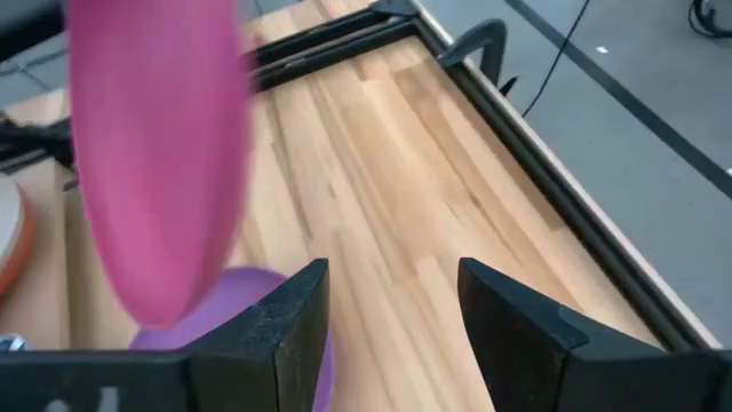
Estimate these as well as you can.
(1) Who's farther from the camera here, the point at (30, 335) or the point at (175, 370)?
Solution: the point at (30, 335)
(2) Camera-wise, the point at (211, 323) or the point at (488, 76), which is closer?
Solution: the point at (211, 323)
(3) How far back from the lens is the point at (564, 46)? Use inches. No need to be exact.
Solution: approximately 66 inches
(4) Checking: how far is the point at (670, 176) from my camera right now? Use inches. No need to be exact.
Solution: approximately 51 inches
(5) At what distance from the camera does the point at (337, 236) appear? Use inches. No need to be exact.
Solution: approximately 16 inches
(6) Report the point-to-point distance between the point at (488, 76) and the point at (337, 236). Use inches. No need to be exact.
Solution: approximately 13 inches
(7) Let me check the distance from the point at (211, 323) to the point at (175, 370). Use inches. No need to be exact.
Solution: approximately 14 inches
